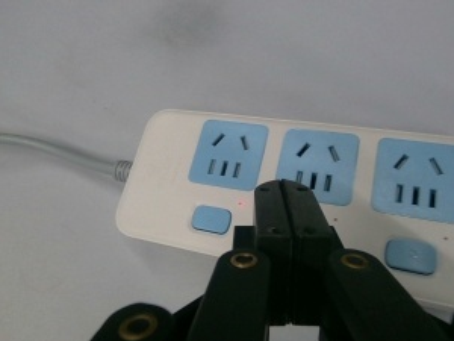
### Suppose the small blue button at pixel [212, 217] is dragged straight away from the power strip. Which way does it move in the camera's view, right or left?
left

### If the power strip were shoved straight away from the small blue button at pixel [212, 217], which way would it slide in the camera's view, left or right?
right

